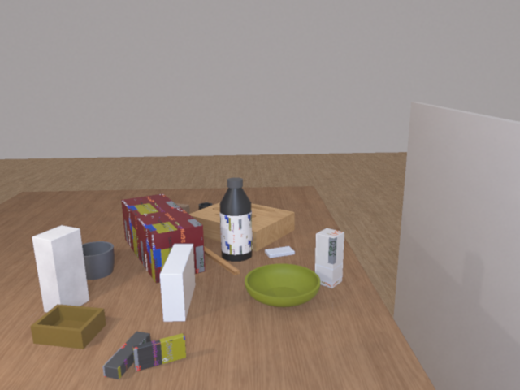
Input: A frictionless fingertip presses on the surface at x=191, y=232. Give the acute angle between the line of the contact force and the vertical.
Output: About 90 deg
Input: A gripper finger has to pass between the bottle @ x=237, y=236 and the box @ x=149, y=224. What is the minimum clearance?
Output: About 0.05 metres
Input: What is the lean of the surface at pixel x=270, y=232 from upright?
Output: About 0 deg
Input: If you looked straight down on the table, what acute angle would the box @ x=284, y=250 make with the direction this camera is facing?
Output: About 72 deg
